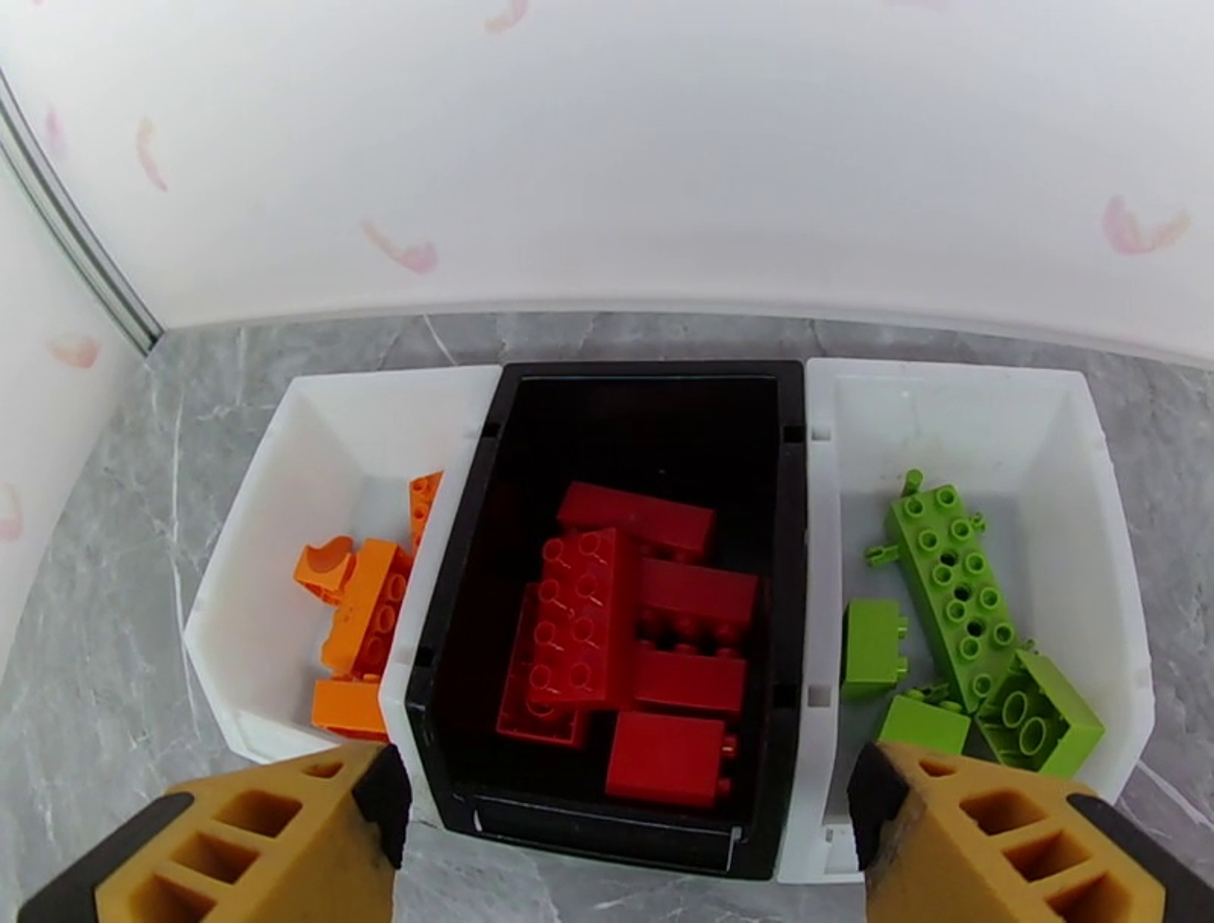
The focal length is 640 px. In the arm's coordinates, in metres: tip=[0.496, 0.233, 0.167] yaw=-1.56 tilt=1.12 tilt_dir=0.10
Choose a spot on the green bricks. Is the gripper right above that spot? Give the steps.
Green bricks: at (952, 570)
Going straight down, the gripper lands at: (694, 822)
Gap right in the picture: about 0.108 m
Gap up in the picture: about 0.085 m
Picture right, in the arm's axes = (cos(yaw), sin(yaw)) = (cos(-1.56), sin(-1.56)) = (0.011, -1.000)
Picture up, in the arm's axes = (-sin(yaw), cos(yaw)) = (1.000, 0.011)
Move = gap right * picture right + gap up * picture up = 0.108 * (0.011, -1.000) + 0.085 * (1.000, 0.011) = (0.086, -0.107) m
Goal = tip + move = (0.496, 0.233) + (0.086, -0.107) = (0.582, 0.126) m
Length of the move = sqrt(0.086^2 + (-0.107)^2) = 0.137 m
Lined up (within 0.02 m)? 0.137 >= 0.02, so no
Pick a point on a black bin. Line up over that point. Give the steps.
Black bin: at (638, 374)
Going straight down, the gripper lands at: (694, 822)
Gap right in the picture: about -0.008 m
Gap up in the picture: about 0.156 m
Picture right, in the arm's axes = (cos(yaw), sin(yaw)) = (cos(-1.56), sin(-1.56)) = (0.011, -1.000)
Picture up, in the arm's axes = (-sin(yaw), cos(yaw)) = (1.000, 0.011)
Move = gap right * picture right + gap up * picture up = -0.008 * (0.011, -1.000) + 0.156 * (1.000, 0.011) = (0.156, 0.010) m
Goal = tip + move = (0.496, 0.233) + (0.156, 0.010) = (0.652, 0.243) m
Length of the move = sqrt(0.156^2 + 0.010^2) = 0.156 m
Lined up already (within 0.02 m)? 0.156 >= 0.02, so no
